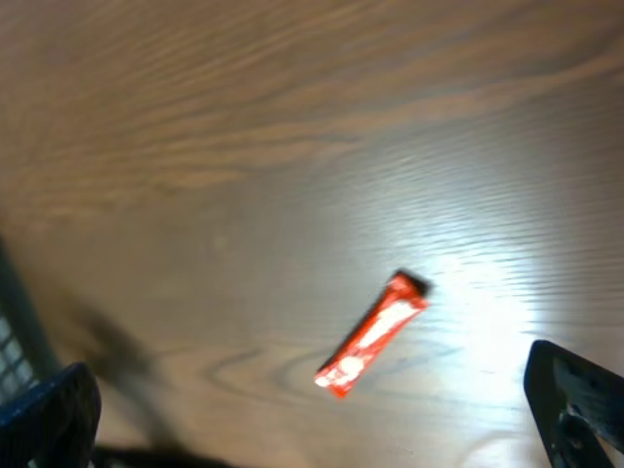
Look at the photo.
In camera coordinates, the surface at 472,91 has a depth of 0.260 meters.
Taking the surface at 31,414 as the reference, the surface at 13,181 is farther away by 0.394 meters.
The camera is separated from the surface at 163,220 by 0.406 meters.
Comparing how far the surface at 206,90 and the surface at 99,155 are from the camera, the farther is the surface at 99,155.
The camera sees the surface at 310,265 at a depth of 0.365 meters.
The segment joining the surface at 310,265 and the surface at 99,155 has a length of 0.229 meters.
